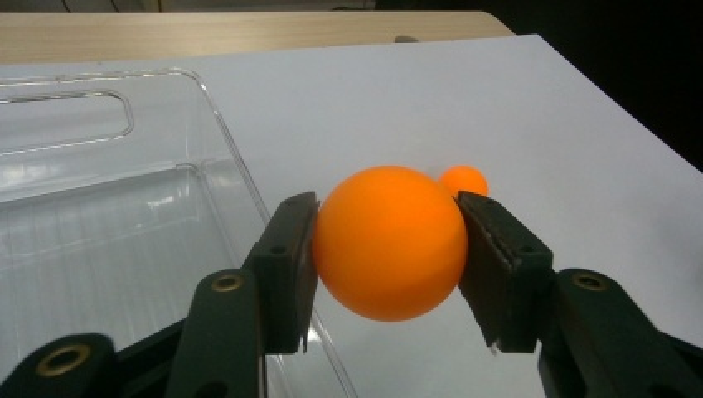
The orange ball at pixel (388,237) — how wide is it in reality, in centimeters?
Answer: 3.3 centimeters
